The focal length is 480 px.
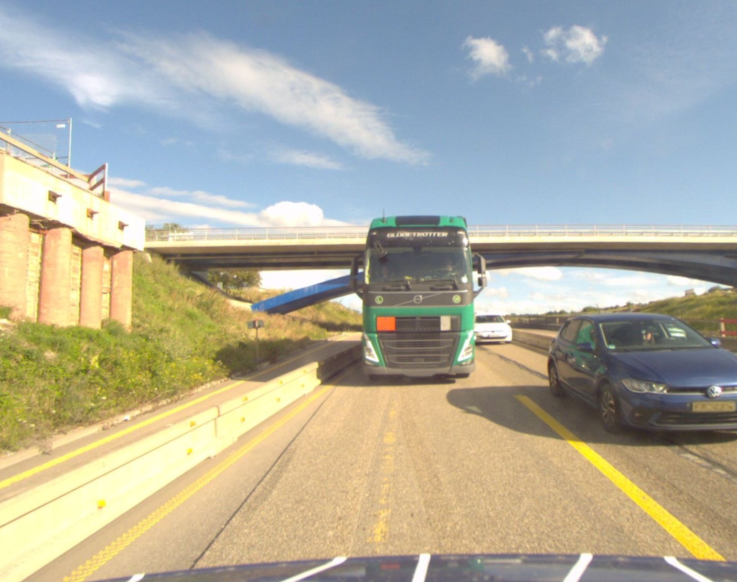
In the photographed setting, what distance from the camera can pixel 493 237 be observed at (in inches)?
1527

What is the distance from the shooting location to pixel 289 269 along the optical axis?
5013 cm

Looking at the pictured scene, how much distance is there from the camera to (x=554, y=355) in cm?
783

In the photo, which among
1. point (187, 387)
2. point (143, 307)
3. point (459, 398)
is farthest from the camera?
point (143, 307)

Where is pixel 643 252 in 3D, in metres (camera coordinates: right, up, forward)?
(24.69, 3.45, 39.97)

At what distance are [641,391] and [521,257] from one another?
122 ft

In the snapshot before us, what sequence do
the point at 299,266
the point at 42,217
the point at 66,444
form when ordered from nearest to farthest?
the point at 66,444 → the point at 42,217 → the point at 299,266

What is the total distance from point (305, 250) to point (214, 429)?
122ft

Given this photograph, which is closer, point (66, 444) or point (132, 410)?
point (66, 444)

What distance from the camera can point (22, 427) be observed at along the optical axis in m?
7.05

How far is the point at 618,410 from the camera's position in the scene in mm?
5550

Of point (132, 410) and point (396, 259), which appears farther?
point (396, 259)

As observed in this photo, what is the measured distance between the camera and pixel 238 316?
93.9 feet

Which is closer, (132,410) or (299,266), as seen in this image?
(132,410)

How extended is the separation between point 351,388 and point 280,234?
32247 millimetres

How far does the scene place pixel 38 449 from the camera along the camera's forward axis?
20.6 feet

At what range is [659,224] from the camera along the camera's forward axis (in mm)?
37797

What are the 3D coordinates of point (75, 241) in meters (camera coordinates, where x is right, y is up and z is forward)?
(-8.84, 1.46, 16.11)

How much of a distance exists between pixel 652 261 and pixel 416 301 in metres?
40.1

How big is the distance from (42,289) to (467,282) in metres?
12.1

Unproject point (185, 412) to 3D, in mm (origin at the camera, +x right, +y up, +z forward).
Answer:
(-3129, -2168, 8781)

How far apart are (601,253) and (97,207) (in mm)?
37744

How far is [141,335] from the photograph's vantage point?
18208 mm
